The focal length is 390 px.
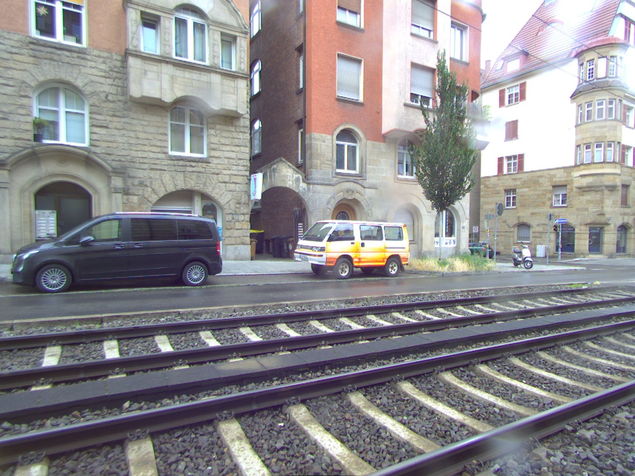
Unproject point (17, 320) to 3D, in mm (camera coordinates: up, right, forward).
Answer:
(-2537, -9579, 12544)

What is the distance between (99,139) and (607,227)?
121 feet

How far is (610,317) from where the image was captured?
8.01m

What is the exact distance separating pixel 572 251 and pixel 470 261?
73.6ft

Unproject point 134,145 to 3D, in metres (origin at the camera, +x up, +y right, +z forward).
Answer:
(3.20, -6.59, 14.13)

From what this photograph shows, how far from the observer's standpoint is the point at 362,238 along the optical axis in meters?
13.7

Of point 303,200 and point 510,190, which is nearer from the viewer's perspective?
point 303,200

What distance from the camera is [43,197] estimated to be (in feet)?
43.4

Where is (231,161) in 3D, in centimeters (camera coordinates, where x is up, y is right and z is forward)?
(300, -349, 1594)

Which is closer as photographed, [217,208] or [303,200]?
[217,208]

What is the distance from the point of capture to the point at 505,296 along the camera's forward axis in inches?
400

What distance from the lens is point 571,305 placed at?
9.02 metres

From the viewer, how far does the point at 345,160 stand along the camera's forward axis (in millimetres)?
19323

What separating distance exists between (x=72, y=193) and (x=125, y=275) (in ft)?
19.0

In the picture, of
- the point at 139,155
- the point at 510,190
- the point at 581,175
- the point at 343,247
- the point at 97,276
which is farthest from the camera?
the point at 510,190

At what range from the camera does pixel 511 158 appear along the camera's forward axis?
38.4 metres

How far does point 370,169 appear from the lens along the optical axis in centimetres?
1962

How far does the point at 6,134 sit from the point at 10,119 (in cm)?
49

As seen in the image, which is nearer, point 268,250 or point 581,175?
point 268,250

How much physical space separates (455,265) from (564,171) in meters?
24.6

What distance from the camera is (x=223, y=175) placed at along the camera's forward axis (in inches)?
620

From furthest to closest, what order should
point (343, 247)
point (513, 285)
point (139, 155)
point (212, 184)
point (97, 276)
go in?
1. point (212, 184)
2. point (139, 155)
3. point (343, 247)
4. point (513, 285)
5. point (97, 276)

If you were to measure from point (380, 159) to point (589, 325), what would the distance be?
1427cm
